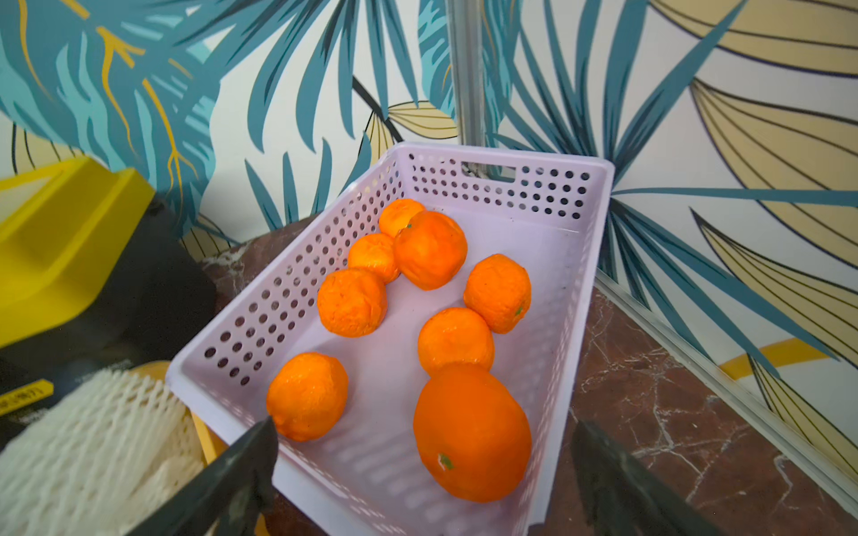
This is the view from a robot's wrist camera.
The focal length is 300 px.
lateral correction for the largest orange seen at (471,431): right
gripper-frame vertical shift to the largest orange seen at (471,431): down: 64 mm
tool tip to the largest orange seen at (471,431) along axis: 48 mm
